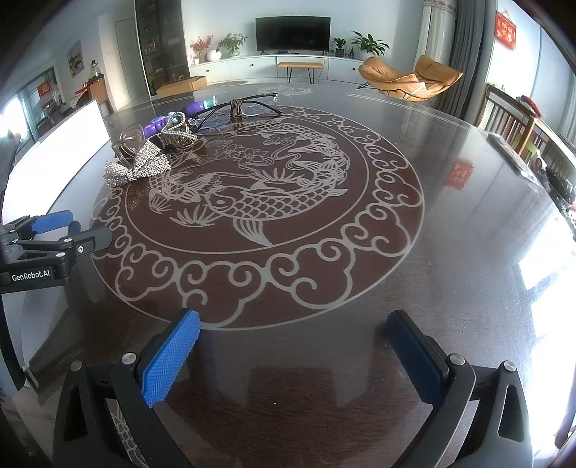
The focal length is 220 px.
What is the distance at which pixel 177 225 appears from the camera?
0.497ft

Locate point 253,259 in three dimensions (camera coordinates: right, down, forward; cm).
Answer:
(-2.3, 0.7, 13.5)

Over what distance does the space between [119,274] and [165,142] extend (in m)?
0.173

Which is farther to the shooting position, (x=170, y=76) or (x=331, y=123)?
(x=170, y=76)

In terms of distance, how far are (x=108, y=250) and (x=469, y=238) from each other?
30.4cm

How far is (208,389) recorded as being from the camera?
89mm

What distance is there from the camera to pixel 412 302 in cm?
11.7

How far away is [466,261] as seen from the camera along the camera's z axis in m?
0.133

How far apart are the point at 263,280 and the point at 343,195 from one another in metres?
0.093

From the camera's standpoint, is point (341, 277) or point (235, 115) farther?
point (235, 115)

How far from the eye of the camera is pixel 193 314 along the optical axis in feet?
0.335

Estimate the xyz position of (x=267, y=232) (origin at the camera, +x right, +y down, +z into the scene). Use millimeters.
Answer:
(-16, -10, 147)

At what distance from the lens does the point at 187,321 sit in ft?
0.311

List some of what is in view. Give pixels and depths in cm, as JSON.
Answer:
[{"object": "dark round table", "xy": [468, 223], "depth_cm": 15.6}]

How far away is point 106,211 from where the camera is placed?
0.543 feet

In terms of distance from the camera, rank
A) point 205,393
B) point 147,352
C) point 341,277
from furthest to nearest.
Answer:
point 341,277
point 205,393
point 147,352

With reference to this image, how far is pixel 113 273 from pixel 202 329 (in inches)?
3.53

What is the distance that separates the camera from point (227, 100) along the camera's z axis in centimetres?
33.7
